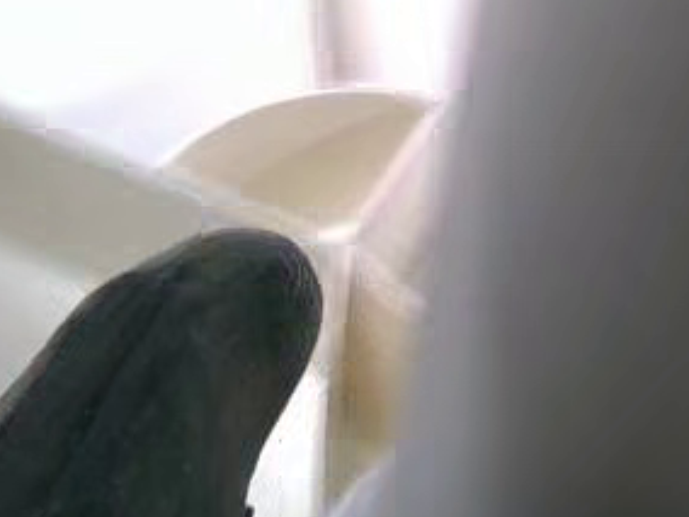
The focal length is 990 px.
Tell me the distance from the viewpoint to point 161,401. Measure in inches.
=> 3 inches
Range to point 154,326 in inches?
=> 3 inches
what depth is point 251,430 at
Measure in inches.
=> 3 inches
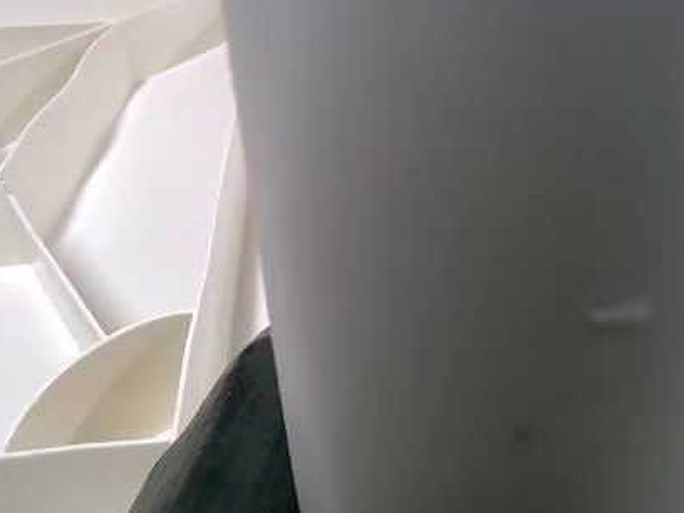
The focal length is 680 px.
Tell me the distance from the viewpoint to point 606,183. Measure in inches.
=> 2 inches
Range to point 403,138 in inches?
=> 2 inches
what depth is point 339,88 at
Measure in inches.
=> 2 inches
